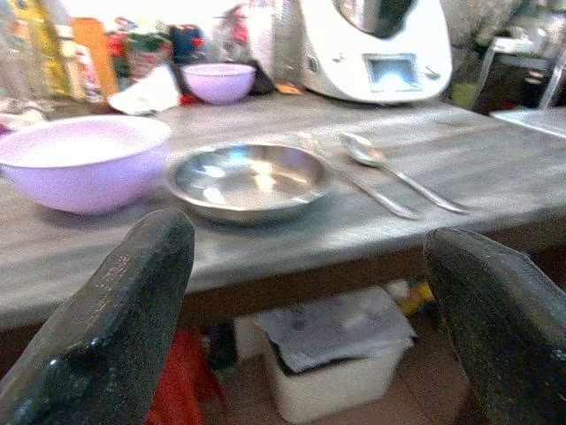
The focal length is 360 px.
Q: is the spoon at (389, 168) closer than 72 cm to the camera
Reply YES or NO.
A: YES.
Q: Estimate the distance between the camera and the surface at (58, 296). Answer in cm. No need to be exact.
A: Roughly 24 cm.
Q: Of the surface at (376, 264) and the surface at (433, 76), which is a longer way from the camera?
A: The surface at (433, 76).
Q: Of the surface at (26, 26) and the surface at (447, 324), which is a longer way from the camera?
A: The surface at (26, 26).
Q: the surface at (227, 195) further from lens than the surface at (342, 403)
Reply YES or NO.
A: NO.
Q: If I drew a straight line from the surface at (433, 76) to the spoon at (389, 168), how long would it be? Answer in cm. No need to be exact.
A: Roughly 39 cm.
